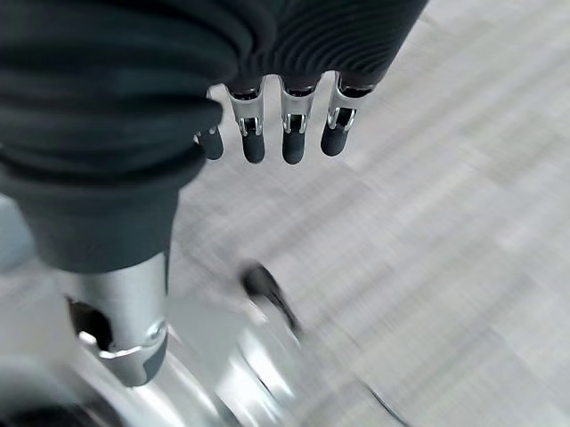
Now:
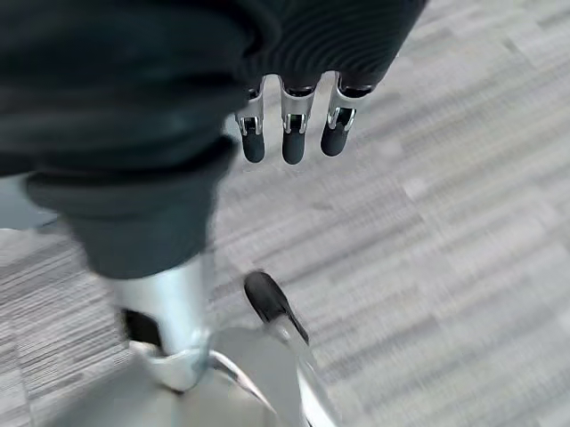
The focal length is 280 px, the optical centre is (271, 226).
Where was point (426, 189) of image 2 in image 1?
[360, 155]
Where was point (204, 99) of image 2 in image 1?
on the gripper
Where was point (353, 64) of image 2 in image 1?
on the gripper
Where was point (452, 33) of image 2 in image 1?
hidden
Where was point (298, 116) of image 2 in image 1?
on the gripper
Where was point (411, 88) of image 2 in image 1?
hidden
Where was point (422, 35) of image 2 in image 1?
hidden
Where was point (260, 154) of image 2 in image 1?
on the gripper
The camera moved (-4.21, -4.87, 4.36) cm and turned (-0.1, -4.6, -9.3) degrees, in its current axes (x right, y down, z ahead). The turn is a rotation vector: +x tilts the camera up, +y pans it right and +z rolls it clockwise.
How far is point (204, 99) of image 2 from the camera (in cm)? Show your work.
In image 1: it moves with the camera, so can't triangulate
Depth by eye ~ 6.2 cm
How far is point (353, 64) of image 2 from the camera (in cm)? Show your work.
In image 1: it moves with the camera, so can't triangulate
Depth by eye ~ 7.5 cm
